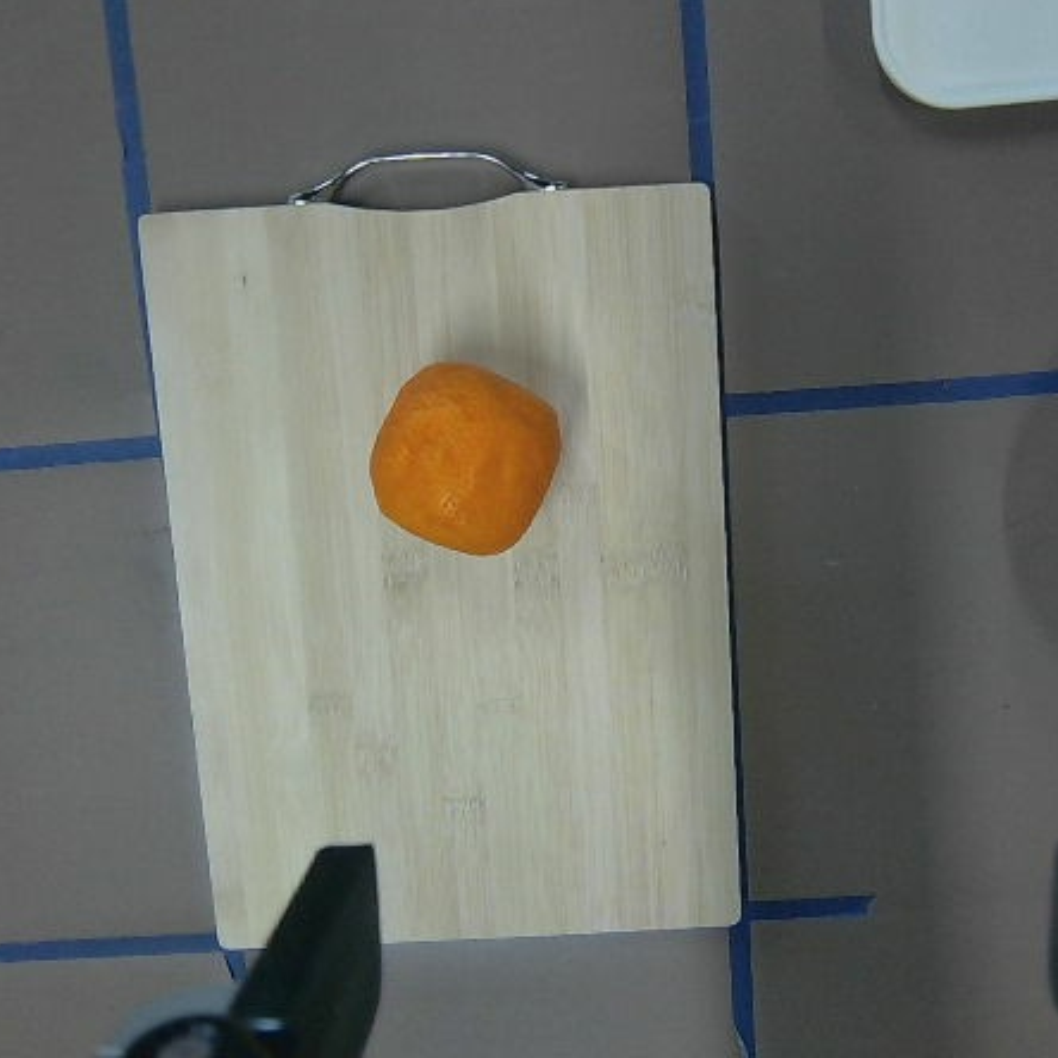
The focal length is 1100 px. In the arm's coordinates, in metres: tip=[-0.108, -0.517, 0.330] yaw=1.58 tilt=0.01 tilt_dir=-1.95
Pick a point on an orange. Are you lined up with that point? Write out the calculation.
Orange: pixel (470, 444)
Where the gripper would land: (657, 540)
Error right in the picture ≈ -0.069 m
Error up in the picture ≈ 0.049 m
Picture right, in the arm's axes = (cos(yaw), sin(yaw)) = (cos(1.58), sin(1.58)) = (-0.009, 1.000)
Picture up, in the arm's axes = (-sin(yaw), cos(yaw)) = (-1.000, -0.009)
Move = error right * picture right + error up * picture up = -0.069 * (-0.009, 1.000) + 0.049 * (-1.000, -0.009) = (-0.048, -0.069) m
New position = tip + move = (-0.108, -0.517) + (-0.048, -0.069) = (-0.156, -0.586) m
Distance to move = sqrt((-0.048)^2 + (-0.069)^2) = 0.084 m
Lined up (within 0.02 m)? 0.084 >= 0.02, so no
